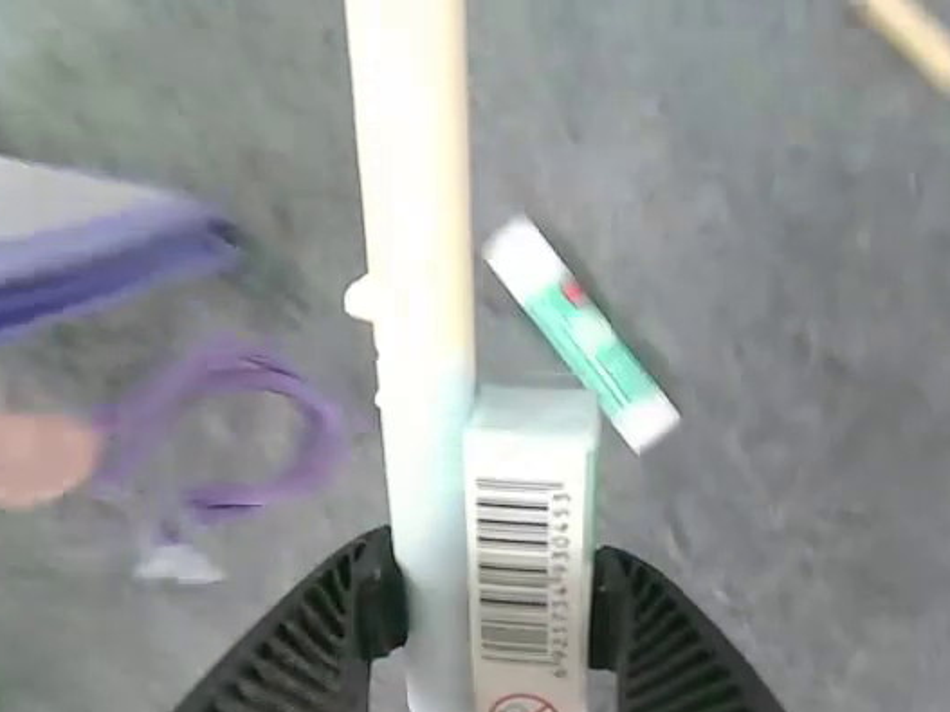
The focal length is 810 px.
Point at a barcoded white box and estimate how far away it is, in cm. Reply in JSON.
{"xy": [532, 577], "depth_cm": 11.7}
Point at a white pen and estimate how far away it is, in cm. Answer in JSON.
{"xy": [411, 363], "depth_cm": 10.9}
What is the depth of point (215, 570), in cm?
27.0
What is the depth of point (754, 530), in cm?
28.1
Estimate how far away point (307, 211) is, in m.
0.279
